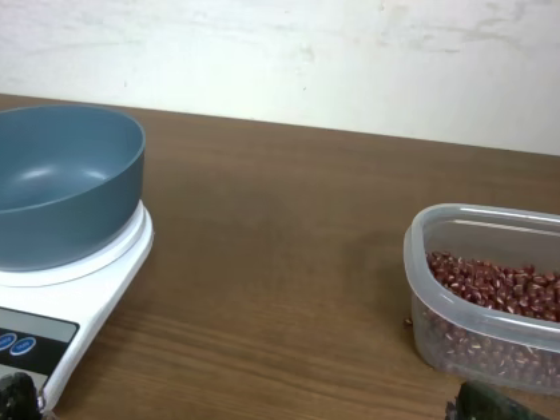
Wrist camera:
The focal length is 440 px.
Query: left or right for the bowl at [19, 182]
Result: left
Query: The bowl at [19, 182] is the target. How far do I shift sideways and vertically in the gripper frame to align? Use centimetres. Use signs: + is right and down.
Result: -20.3, 4.0
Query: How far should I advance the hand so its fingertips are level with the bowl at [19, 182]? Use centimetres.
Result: 29.2
